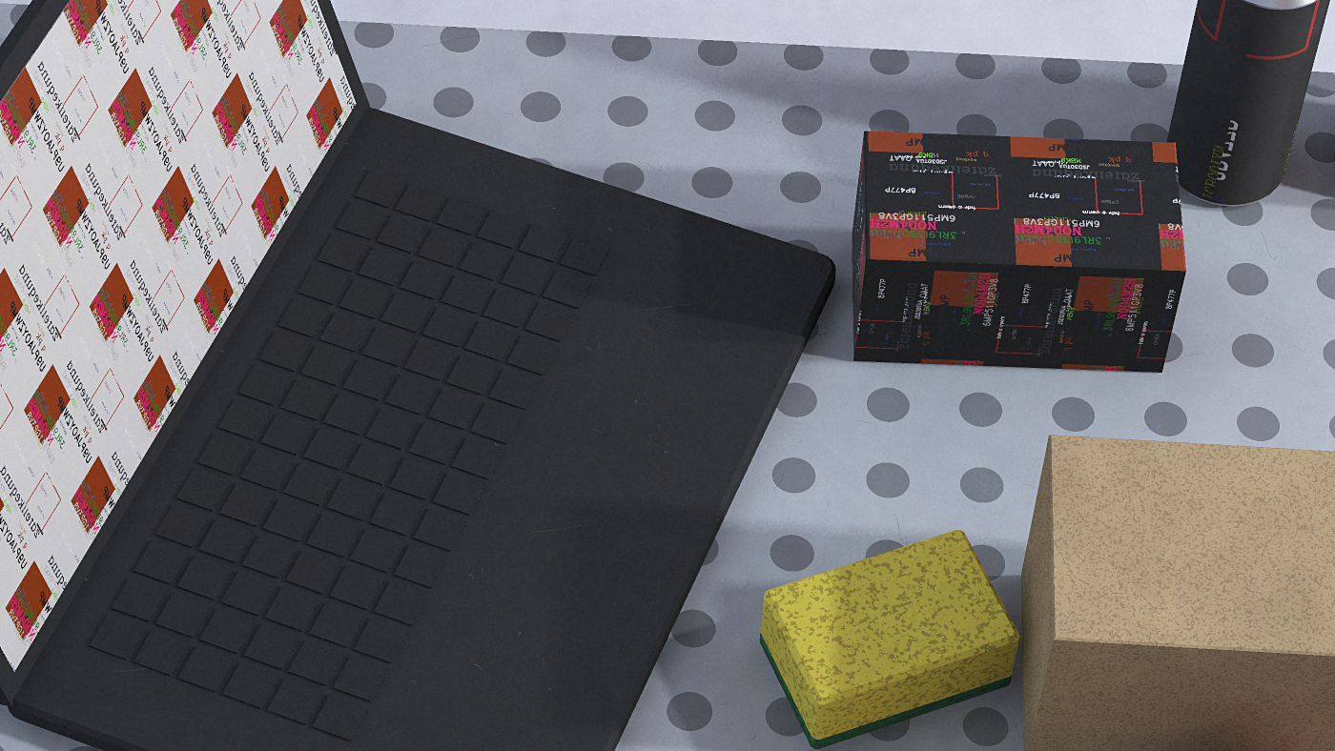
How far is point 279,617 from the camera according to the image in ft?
4.616

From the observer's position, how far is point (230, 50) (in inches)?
57.35

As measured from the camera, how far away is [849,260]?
154.1 cm

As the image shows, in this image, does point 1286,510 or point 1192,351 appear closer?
point 1286,510

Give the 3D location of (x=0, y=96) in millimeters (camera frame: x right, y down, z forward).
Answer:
(-244, -102, 1316)

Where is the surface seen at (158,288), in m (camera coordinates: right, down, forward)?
(-0.203, -0.035, 1.433)

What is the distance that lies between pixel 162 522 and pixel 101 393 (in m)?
0.061

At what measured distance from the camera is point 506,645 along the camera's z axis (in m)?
1.404

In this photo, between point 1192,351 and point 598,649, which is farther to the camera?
point 1192,351

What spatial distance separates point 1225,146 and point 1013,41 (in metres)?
1.062

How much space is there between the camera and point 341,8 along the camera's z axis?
8.471 ft

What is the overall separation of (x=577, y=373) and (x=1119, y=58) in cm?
117.2

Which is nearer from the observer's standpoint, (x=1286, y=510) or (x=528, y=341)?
(x=1286, y=510)

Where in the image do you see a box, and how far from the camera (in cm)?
[1016, 252], 145.7 cm

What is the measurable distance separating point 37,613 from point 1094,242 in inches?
17.60

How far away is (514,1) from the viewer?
2591 mm

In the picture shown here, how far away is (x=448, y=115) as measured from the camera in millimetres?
1583

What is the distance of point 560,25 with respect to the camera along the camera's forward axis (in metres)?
2.579

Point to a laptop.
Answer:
(345, 401)
